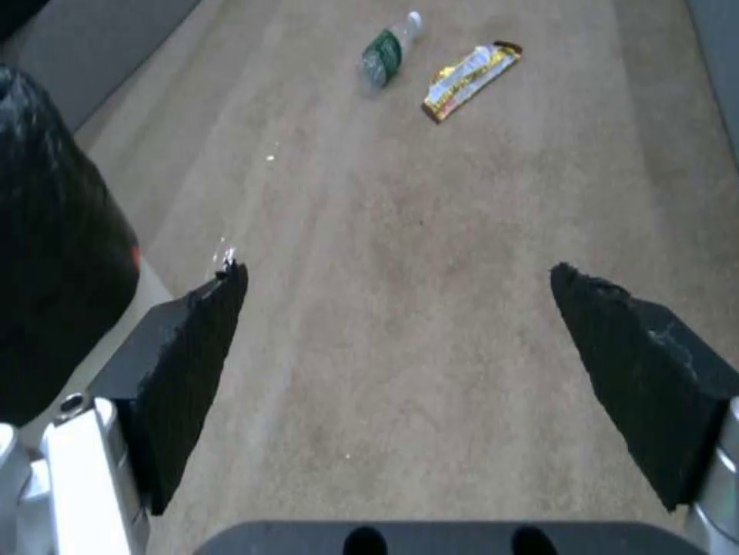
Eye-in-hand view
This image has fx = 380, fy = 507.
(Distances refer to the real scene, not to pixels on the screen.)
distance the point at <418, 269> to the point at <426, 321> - 6.6 cm
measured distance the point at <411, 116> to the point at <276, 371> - 42.3 cm
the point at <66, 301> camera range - 37.3 cm
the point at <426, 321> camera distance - 49.1 cm
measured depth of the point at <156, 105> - 89.0 cm
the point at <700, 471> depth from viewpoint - 7.6 cm
